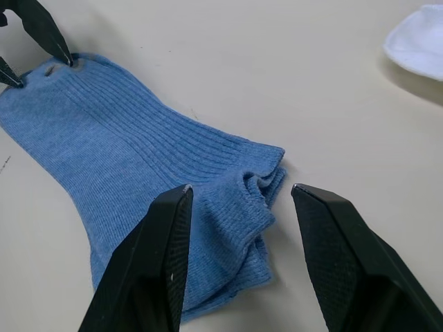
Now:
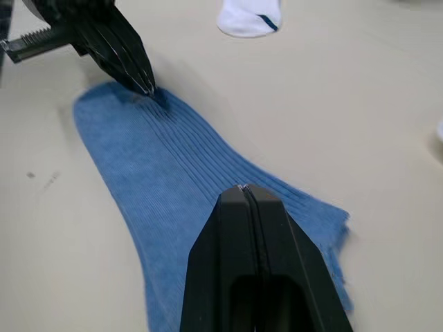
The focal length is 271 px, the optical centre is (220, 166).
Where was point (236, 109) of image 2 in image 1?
[180, 68]
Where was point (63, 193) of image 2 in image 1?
[18, 186]
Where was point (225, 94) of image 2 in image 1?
[170, 53]
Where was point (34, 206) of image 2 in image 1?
out of view
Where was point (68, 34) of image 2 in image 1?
out of view
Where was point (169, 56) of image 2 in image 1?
[112, 22]
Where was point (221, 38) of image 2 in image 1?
out of view
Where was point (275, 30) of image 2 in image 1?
out of view
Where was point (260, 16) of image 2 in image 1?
out of view
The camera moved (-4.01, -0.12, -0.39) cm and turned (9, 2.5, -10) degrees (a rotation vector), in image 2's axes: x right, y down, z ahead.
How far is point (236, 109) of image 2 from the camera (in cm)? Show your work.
Match in image 1: (180, 68)
Lens distortion: small
With the camera's turn undone = (180, 68) rotated by (-9, -2.5, 10) degrees = (183, 107)
Shift in x = 183 - 236 = -53 px
Pixels from centre = 183 - 220 = -37 px
Depth = (focal length · move right - pixels from centre · move ahead) / shift = (271 · (-4.01) - (-37) · (-0.39)) / (-53) = (-1086.71 - 14.43) / (-53) = -1101.14 / (-53) = 20.8 cm
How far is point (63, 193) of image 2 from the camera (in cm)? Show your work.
Match in image 1: (18, 186)
Lens distortion: small
With the camera's turn undone = (18, 186) rotated by (-9, -2.5, 10) degrees = (-8, 192)
Shift in x = -8 - 63 = -71 px
Pixels from centre = -8 - 220 = -228 px
Depth = (focal length · move right - pixels from centre · move ahead) / shift = (271 · (-4.01) - (-228) · (-0.39)) / (-71) = (-1086.71 - 88.92) / (-71) = -1175.63 / (-71) = 16.6 cm
